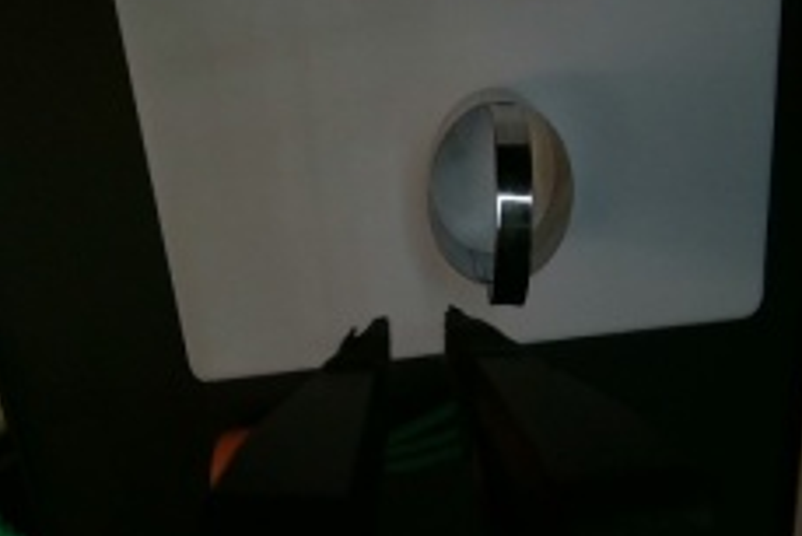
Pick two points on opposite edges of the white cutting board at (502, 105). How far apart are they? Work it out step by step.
Actual size ~ 27.3 cm
Opposite edges: (138, 105), (772, 105)
Apparent size = 772 - 138 = 634 px
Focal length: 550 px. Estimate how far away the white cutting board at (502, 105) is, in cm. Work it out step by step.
Distance = focal length * actual size / apparent size = 550 * 27.3 / 634 = 23.7 cm
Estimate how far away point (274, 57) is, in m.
0.240
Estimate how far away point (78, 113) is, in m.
0.251
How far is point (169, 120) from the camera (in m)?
0.247
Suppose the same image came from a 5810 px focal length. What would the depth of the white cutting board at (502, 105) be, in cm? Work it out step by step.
Distance = focal length * actual size / apparent size = 5810 * 27.3 / 634 = 250.2 cm
